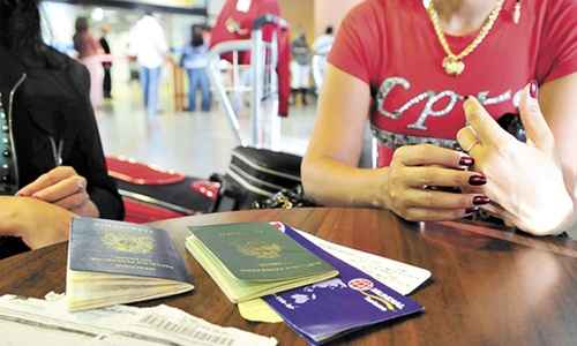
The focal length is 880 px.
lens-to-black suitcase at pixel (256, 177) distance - 2.4 metres
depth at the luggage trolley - 4.2 metres
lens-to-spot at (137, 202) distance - 3.3 metres
